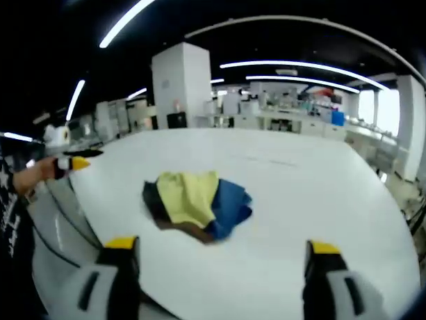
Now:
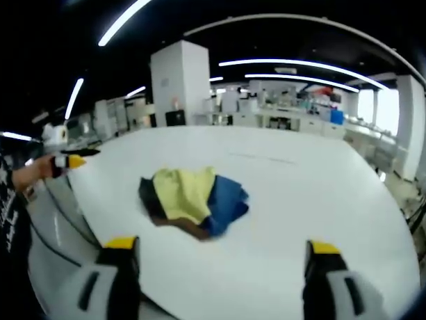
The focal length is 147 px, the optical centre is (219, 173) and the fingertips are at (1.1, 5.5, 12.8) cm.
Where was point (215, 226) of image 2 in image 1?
[220, 230]
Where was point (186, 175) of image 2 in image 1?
[189, 178]
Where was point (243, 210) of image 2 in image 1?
[247, 214]
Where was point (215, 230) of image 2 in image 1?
[219, 234]
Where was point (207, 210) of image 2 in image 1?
[211, 214]
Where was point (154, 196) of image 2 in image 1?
[158, 200]
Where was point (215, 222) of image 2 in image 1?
[220, 226]
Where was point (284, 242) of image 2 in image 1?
[286, 244]
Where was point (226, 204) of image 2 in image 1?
[230, 207]
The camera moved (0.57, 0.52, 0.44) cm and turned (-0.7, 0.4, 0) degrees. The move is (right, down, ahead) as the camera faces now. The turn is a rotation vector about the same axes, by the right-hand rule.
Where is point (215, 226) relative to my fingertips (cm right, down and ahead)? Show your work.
In image 1: (220, 230)
Lens distortion: small
With the camera's turn undone = (220, 230) rotated by (0.7, -0.4, 0) degrees = (219, 228)
Shift in x = 219 - 215 = 4 px, too small to triangulate
Estimated depth ~ 26.4 cm
Right of the camera ~ -0.7 cm
Down from the camera ~ 10.1 cm
Offset = (right, down, depth) - fingertips = (-0.7, 10.1, 26.4) - (1.1, 5.5, 12.8) = (-1.8, 4.6, 13.6) cm
Between the fingers? no
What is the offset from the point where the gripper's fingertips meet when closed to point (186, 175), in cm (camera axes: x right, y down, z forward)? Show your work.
In image 1: (189, 178)
Lens distortion: small
With the camera's turn undone = (189, 178) rotated by (0.7, -0.4, 0) degrees = (188, 176)
Shift in x = 188 - 186 = 2 px, too small to triangulate
Estimated depth ~ 35.9 cm
Right of the camera ~ -8.2 cm
Down from the camera ~ 0.6 cm
Offset = (right, down, depth) - fingertips = (-8.2, 0.6, 35.9) - (1.1, 5.5, 12.8) = (-9.3, -4.9, 23.1) cm
Between the fingers? no
